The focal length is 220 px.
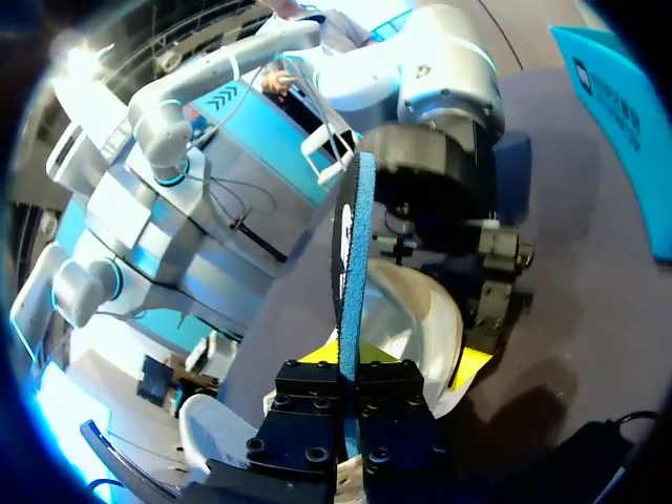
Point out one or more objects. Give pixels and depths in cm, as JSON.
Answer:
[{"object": "insole", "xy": [353, 252], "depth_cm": 7.3}]

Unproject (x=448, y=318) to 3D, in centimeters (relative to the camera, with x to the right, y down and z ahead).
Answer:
(6.1, 3.8, 12.5)

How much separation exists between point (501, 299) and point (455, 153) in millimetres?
87

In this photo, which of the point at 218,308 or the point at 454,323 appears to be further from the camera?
the point at 218,308

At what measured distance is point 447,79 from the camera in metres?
0.110

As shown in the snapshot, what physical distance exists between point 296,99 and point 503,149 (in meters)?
2.822

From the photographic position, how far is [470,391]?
0.133 m

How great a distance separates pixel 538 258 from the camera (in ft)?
0.481

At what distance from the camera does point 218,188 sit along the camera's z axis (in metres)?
1.884

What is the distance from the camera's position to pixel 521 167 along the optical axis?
0.201m

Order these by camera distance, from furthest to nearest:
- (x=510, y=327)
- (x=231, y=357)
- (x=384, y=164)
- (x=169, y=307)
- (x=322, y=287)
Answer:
(x=231, y=357), (x=169, y=307), (x=322, y=287), (x=510, y=327), (x=384, y=164)

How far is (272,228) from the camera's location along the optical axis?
230.8cm

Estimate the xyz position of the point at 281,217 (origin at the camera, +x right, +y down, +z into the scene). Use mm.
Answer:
(-768, -451, 2354)

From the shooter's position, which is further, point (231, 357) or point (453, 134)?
point (231, 357)

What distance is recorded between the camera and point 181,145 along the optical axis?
12.64 inches

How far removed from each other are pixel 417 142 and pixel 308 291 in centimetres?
32.6

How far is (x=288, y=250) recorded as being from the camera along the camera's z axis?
2446 millimetres

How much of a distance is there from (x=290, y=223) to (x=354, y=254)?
97.44 inches
